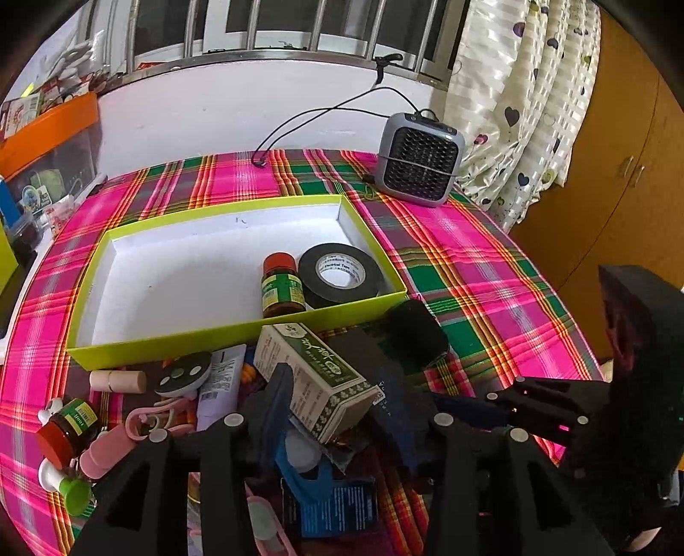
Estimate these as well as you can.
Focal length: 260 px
<question>camera to the point at (271,353) distance pls
Answer in millimeters.</question>
<answer>~147 millimeters</answer>
<question>Estimate the real-world distance between the red-capped bottle at (282,286) and the yellow-green tray at (239,331). Answer in millimeters.</question>
<answer>~44 millimeters</answer>
<question>From the camera's point of view, which is nearer: the green-and-white carton at (316,377) or the point at (234,418)?</question>
<answer>the point at (234,418)</answer>
<question>I need the depth offset of the grey fan heater at (420,160) relative to the black tape roll at (340,273), please. Answer in millimeters.</question>
<answer>~87 millimeters</answer>
<question>What's the z-distance of the blue packet at (333,500) from the camera? Answer in millimeters.</question>
<answer>~114 millimeters</answer>
<question>What's the camera's distance to the point at (300,110)? Answer in millimeters.</question>
<answer>~490 millimeters</answer>
<question>Tell me which of the red-capped bottle at (282,286) and the point at (408,94) is more distant from the lens.</question>
<answer>the point at (408,94)</answer>
<question>Which is further off, the point at (502,232) or the yellow-green tray at (239,331)?</question>
<answer>the point at (502,232)</answer>
